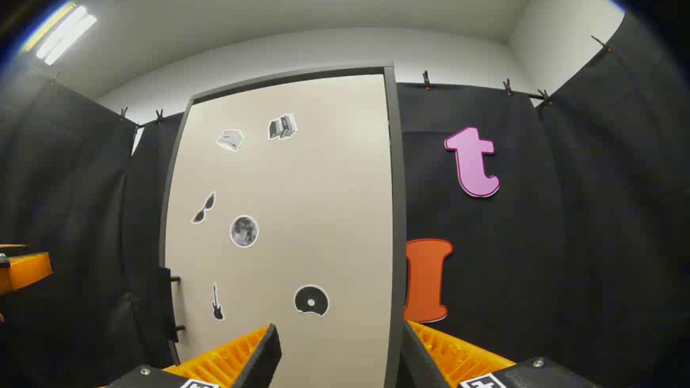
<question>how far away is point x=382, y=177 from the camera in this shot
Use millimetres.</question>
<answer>306 millimetres.</answer>
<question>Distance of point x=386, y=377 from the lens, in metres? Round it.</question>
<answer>0.24 metres.</answer>
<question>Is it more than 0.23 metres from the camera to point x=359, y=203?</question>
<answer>Yes.</answer>
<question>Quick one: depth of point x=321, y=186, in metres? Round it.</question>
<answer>0.32 metres.</answer>
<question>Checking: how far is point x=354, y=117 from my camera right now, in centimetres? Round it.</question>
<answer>34 centimetres.</answer>
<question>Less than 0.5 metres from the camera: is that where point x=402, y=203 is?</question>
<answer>Yes.</answer>
